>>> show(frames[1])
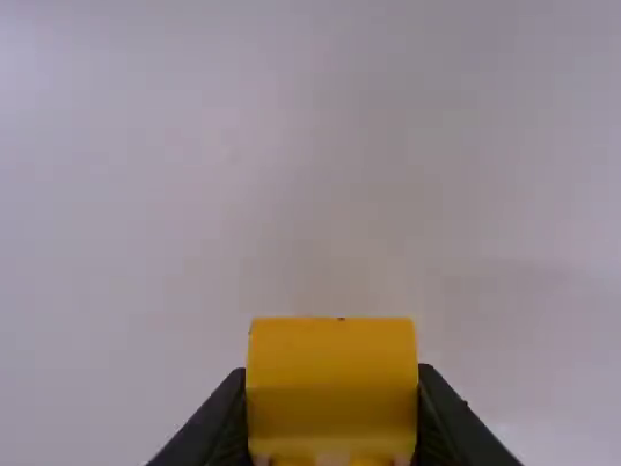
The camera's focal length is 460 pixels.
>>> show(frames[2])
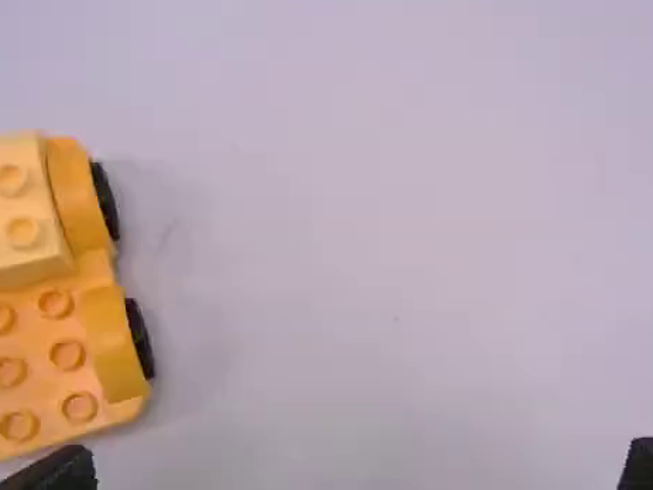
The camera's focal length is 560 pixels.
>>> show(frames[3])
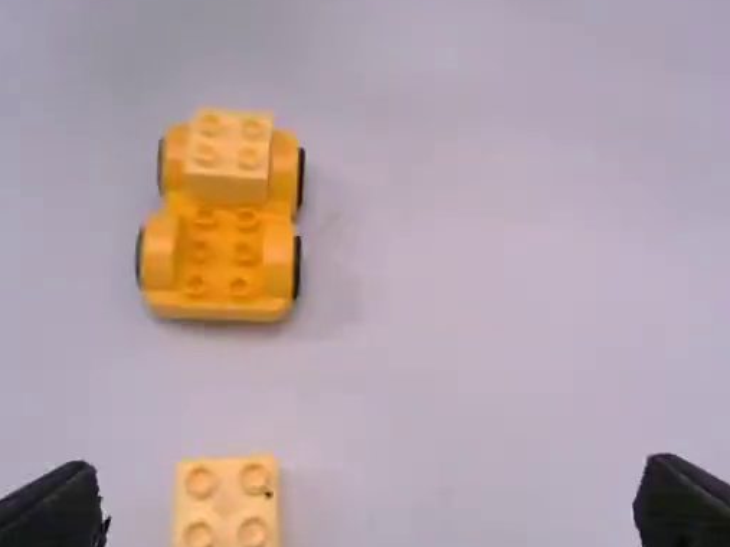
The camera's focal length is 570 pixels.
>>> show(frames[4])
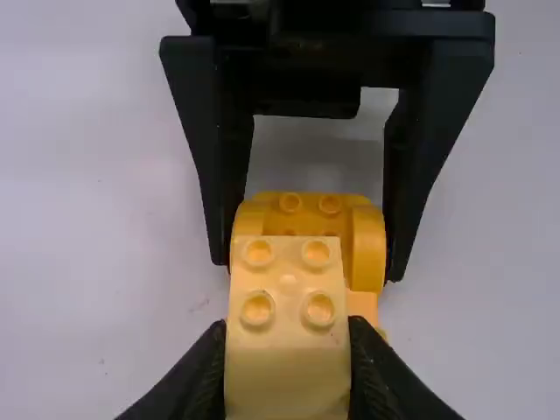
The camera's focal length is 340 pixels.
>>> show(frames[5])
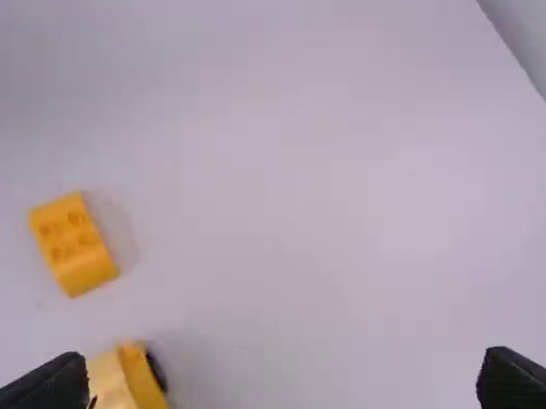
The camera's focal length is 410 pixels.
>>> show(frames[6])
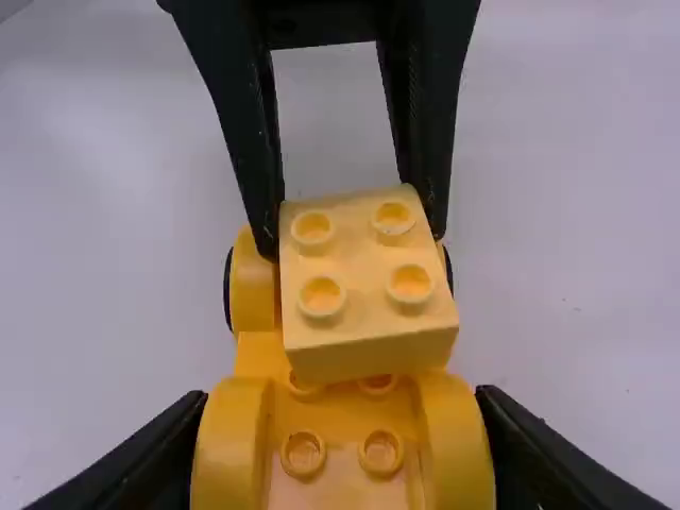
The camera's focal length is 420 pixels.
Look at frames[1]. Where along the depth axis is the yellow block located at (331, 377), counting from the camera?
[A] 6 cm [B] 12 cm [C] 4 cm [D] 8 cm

[D]

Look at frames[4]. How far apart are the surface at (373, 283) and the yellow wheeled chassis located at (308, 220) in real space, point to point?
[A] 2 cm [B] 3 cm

[B]

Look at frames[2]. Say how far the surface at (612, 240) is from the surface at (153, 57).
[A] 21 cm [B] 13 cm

[A]

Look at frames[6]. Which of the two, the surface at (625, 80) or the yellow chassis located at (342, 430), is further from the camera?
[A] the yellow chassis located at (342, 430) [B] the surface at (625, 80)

[B]

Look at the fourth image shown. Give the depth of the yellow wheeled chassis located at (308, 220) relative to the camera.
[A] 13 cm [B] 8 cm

[A]

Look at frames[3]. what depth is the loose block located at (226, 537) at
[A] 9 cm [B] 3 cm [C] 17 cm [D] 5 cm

[C]

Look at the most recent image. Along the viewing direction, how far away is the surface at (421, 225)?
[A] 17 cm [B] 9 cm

[B]

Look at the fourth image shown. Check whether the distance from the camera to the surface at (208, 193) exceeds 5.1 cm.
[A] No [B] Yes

[B]

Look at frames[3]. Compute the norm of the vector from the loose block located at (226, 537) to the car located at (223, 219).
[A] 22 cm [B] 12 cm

[B]

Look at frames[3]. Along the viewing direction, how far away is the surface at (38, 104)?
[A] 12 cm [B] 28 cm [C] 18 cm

[B]

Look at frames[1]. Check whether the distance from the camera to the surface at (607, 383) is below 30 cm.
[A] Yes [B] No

[A]

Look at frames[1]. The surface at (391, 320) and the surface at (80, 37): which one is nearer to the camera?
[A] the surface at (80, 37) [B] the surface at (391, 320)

[B]

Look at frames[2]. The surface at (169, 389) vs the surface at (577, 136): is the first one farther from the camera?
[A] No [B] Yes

[A]

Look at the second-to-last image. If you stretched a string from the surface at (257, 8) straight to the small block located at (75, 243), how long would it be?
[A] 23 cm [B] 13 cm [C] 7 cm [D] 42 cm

[A]

